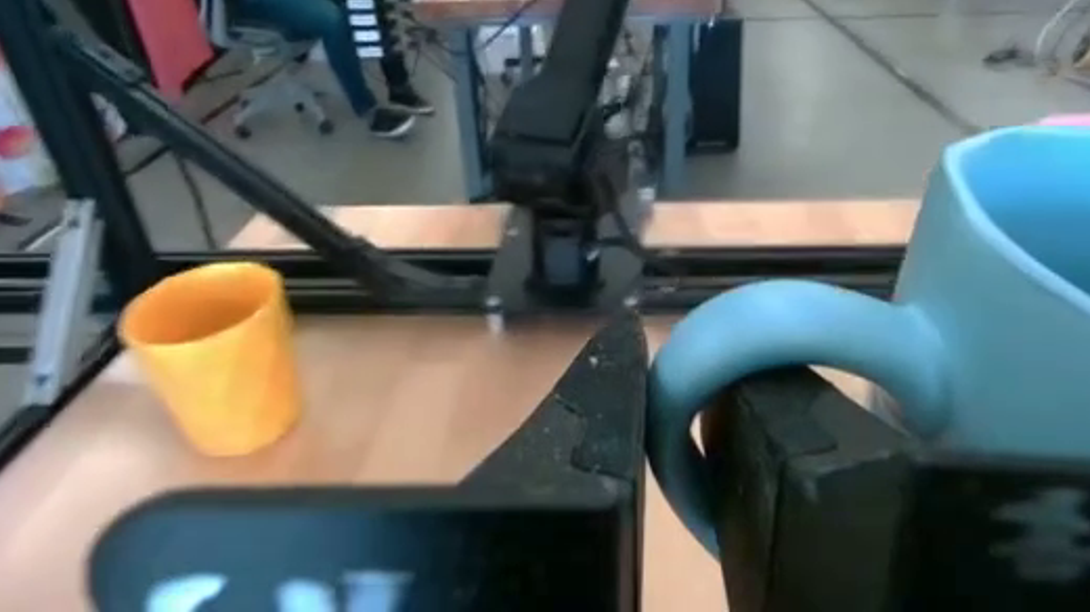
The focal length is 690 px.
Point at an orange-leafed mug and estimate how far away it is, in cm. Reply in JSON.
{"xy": [202, 357], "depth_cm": 38.0}
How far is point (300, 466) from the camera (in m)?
0.42
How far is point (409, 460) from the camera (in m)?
0.42
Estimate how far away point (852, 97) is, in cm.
320.4
